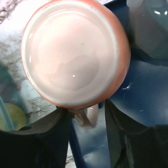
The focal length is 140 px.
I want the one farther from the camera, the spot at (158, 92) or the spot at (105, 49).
The spot at (158, 92).
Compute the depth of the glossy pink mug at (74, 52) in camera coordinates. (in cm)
9.0 cm.
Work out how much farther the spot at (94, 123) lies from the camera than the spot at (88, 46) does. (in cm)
6.4 cm.
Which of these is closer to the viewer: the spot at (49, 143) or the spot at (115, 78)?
The spot at (49, 143).
